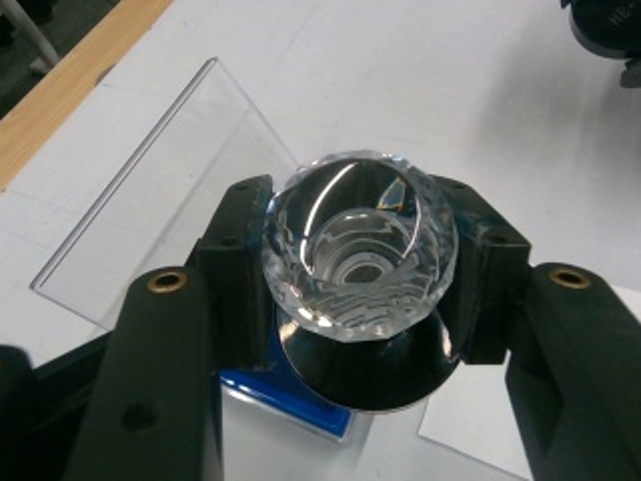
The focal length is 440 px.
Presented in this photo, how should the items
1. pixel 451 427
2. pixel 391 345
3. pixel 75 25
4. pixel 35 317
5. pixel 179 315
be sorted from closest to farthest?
1. pixel 179 315
2. pixel 391 345
3. pixel 451 427
4. pixel 35 317
5. pixel 75 25

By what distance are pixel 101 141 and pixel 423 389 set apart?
0.330 meters

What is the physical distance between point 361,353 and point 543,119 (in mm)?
253

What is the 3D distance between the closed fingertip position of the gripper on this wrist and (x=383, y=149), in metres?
0.196

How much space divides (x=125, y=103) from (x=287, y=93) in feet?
0.455

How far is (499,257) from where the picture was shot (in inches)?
3.05

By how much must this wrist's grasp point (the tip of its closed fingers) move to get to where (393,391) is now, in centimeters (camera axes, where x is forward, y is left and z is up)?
(-1.0, -1.1, -3.8)

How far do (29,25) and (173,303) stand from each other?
71.54 inches

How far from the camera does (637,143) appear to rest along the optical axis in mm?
262

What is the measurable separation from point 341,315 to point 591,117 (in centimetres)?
27.7

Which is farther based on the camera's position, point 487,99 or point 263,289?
point 487,99

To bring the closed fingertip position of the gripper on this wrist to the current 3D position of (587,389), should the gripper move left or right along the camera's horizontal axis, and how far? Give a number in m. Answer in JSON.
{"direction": "right", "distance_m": 0.029}

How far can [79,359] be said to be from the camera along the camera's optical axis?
71 millimetres

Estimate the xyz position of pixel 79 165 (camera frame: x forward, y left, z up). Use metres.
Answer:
(0.331, 0.183, 0.057)

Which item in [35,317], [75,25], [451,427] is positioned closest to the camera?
[451,427]

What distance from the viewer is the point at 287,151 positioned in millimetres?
304

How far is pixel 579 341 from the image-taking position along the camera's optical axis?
0.061 meters

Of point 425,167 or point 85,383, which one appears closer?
point 85,383

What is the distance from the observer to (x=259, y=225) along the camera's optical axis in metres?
0.089

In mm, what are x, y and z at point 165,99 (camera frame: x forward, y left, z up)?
(355, 127, 115)

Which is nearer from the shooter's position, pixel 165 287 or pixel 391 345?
pixel 165 287

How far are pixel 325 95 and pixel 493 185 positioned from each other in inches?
5.60

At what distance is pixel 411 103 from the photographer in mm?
310

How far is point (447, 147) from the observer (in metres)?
0.284

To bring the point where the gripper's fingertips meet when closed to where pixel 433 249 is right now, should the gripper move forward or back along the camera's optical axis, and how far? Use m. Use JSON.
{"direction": "back", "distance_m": 0.022}

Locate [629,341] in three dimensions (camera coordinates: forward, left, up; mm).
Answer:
(61, -44, -14)

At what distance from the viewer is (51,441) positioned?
62 millimetres
